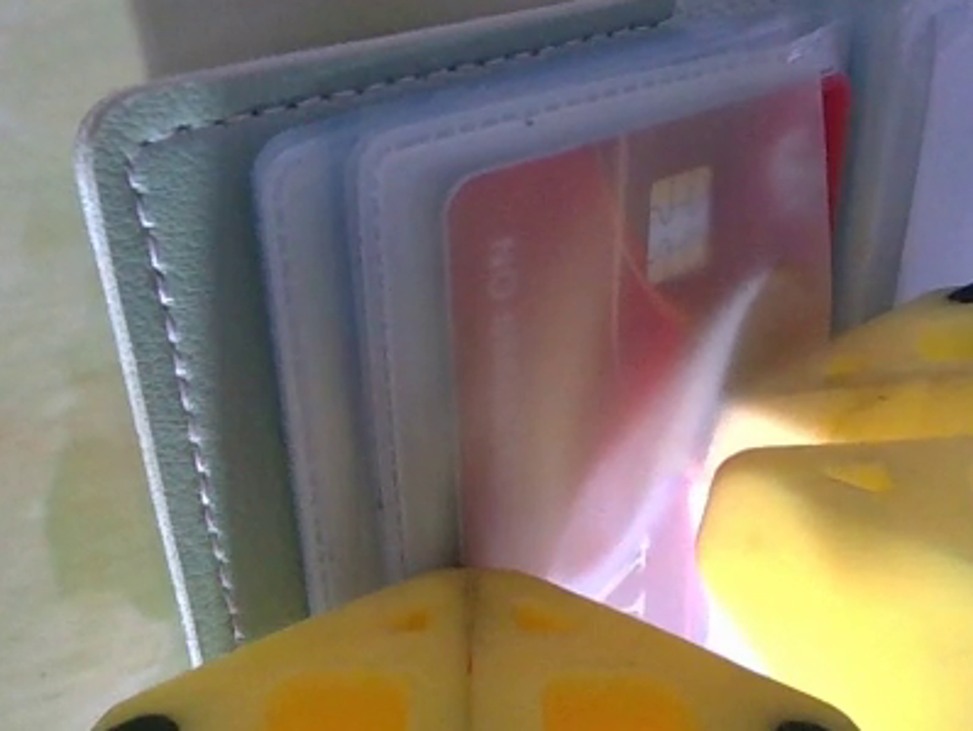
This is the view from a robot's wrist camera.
If the end effector should aim straight at the red-orange credit card at pixel (607, 287), what in-plane move is needed (centimetres)?
It needs 1.3 cm right and 2.6 cm up.
How far ahead of the fingertips is the red-orange credit card at pixel (607, 287), measured along the gripper's pointing direction (centimetres)?
1.0 cm forward.
